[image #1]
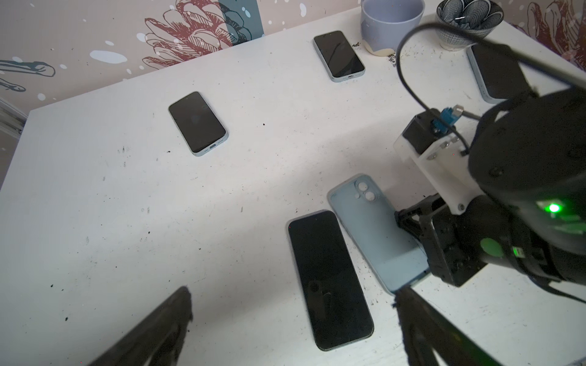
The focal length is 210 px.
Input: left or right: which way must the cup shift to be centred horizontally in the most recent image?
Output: Left
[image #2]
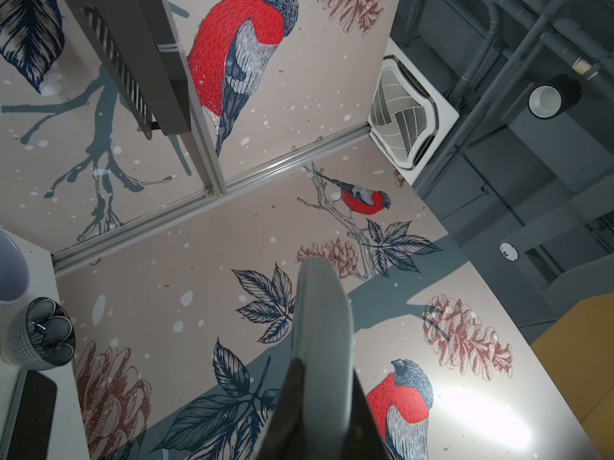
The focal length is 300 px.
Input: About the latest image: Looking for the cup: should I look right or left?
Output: Left
